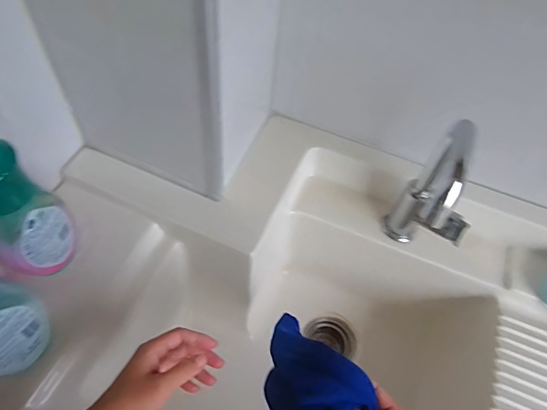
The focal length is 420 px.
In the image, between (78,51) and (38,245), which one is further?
(78,51)

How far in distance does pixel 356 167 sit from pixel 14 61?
530 mm

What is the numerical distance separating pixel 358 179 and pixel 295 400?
1.285 ft

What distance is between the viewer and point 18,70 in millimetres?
546

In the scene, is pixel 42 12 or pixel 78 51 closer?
pixel 42 12

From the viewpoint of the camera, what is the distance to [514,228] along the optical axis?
706 millimetres

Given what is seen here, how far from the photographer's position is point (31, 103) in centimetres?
59.2

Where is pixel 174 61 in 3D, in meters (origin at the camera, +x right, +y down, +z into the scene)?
(-0.185, -0.265, 0.760)

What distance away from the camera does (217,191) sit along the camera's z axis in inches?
24.66

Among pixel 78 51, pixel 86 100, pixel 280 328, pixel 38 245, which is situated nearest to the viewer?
pixel 38 245

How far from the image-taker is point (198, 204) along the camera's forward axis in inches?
25.61

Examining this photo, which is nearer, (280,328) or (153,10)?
(280,328)

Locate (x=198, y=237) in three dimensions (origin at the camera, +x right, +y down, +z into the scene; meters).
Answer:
(-0.119, 0.051, 0.651)

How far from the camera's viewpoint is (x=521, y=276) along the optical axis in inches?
25.67

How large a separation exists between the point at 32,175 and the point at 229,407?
1.986ft

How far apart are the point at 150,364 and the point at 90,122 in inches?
18.91

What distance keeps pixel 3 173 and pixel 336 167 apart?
0.482m

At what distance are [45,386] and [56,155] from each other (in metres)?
0.357

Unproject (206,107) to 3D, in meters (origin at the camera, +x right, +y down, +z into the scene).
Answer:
(-0.078, -0.113, 0.479)

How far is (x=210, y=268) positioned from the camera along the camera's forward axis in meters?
0.781

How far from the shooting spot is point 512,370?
0.587 m

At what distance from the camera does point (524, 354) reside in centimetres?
60.3

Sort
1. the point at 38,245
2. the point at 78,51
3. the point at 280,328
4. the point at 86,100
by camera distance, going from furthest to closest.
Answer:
the point at 86,100 → the point at 78,51 → the point at 280,328 → the point at 38,245
